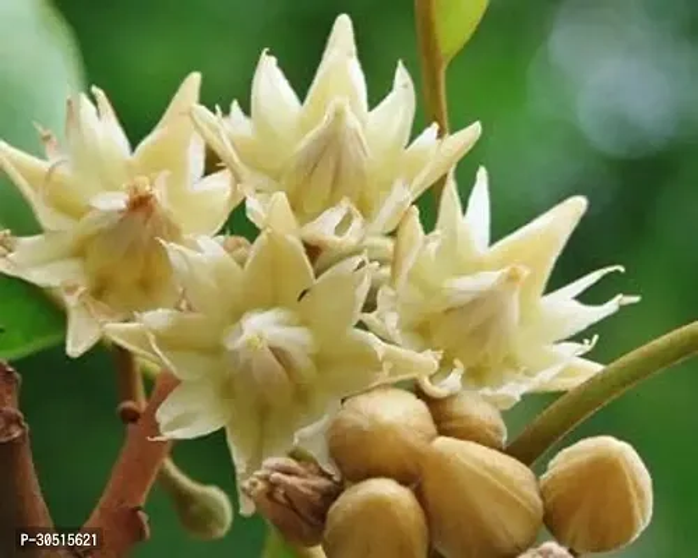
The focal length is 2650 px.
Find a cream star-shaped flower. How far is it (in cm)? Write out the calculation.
Pixel: (263, 345)
Edges: (109, 336), (430, 353)
Size in pixels = √((430 − 109)² + (353 − 336)²) = 321 px
True size ≈ 1.8 cm
Depth = focal length × true size ÷ size in pixels = 2650 × 1.8 ÷ 321 = 14.9 cm
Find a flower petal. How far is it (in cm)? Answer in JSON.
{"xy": [539, 246], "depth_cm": 15.4}
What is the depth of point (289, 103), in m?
0.154
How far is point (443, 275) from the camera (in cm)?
15.1
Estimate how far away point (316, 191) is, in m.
0.149
